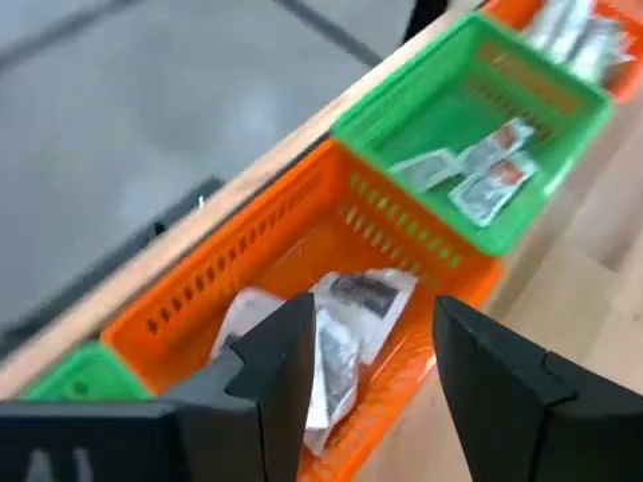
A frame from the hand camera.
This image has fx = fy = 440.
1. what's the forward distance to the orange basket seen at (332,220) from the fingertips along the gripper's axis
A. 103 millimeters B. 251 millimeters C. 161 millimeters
C.
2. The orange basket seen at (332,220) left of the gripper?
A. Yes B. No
A.
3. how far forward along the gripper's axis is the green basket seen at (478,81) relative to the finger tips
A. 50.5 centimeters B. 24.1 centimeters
B.
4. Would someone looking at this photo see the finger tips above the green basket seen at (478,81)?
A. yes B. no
B.
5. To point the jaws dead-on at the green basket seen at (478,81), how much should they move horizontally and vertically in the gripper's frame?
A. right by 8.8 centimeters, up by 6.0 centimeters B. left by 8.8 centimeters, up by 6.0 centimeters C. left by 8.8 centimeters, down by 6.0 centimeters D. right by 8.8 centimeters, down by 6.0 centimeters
A.
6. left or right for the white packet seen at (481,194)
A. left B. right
B.
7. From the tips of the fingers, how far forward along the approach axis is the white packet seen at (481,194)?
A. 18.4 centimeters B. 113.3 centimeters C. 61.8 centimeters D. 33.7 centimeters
A.
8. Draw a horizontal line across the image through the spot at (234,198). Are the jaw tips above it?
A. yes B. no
B.
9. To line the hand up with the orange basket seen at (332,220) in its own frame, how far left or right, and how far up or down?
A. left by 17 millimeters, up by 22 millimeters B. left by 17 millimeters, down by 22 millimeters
B.
